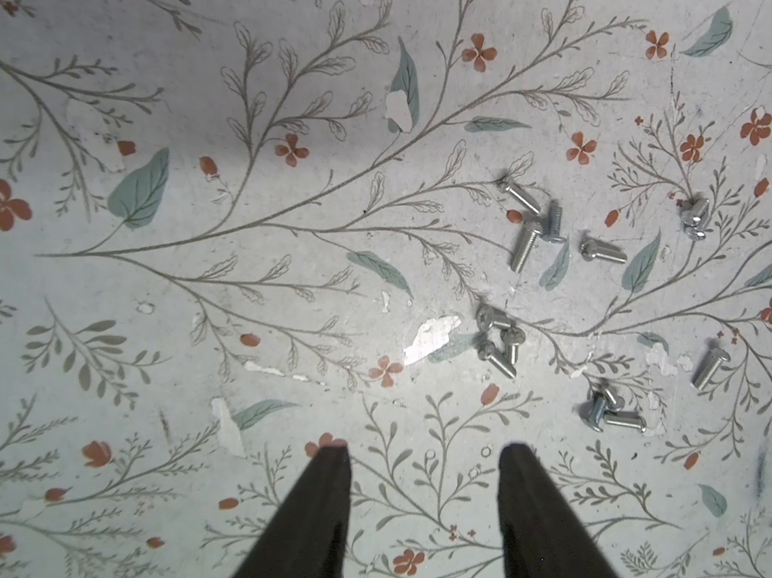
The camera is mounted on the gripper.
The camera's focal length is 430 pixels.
How far does the pin-like screw at 506,184 sit to either side of the jaws? Answer in a sentence.
Answer: The off-center distance of the pin-like screw at 506,184 from the gripper centerline is 3.1 centimetres to the right.
Which way, up or down in its own camera frame, should the end effector shift to point directly at the pin-like screw at 506,184? Answer in a sentence.
Answer: In image space, the end effector points at the pin-like screw at 506,184 after moving up.
Would the pin-like screw at 506,184 remain out ahead of the end effector after it moves 5 centimetres forward? Reply YES or NO.
Answer: YES
